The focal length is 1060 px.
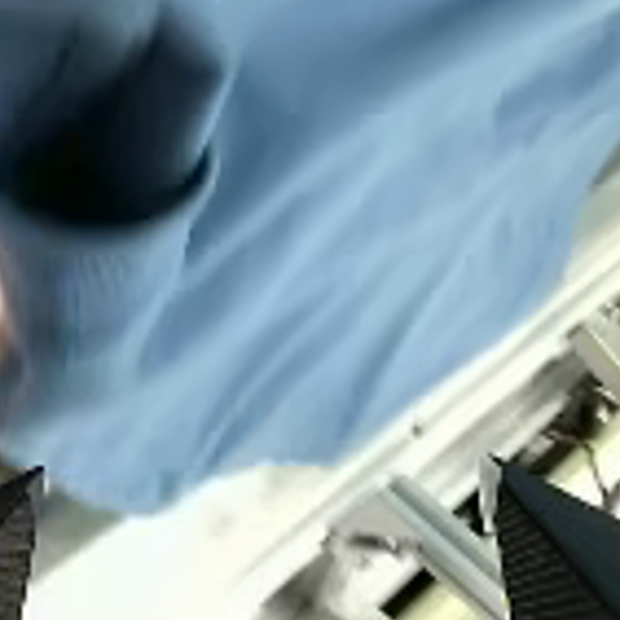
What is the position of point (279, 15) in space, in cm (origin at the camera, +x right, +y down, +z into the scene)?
(-0.6, -6.1, 22.2)

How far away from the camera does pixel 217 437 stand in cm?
33.9

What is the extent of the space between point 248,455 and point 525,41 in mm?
162

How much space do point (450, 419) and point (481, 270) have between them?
0.117 metres

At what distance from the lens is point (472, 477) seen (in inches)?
26.11

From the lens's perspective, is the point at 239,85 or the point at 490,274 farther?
the point at 490,274

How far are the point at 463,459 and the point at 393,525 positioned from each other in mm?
175

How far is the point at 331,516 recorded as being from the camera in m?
0.456

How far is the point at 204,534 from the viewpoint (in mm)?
390

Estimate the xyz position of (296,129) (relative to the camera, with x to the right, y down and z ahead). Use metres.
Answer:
(-0.003, -0.043, 0.251)

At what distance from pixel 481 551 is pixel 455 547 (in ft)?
0.037

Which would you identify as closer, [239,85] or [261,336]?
[239,85]

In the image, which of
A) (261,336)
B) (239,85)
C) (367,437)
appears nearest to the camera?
(239,85)

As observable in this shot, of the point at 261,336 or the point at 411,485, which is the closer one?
the point at 261,336

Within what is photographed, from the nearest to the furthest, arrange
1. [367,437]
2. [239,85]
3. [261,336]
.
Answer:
[239,85], [261,336], [367,437]

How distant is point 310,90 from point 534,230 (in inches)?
8.63

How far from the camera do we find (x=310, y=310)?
339mm

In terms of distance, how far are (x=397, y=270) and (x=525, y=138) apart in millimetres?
64

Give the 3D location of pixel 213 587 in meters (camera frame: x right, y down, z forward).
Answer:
(-0.040, 0.114, 0.430)

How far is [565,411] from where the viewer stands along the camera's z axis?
714 mm

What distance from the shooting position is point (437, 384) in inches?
18.79

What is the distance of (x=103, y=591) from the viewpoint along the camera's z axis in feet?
1.164

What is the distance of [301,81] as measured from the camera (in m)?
0.242
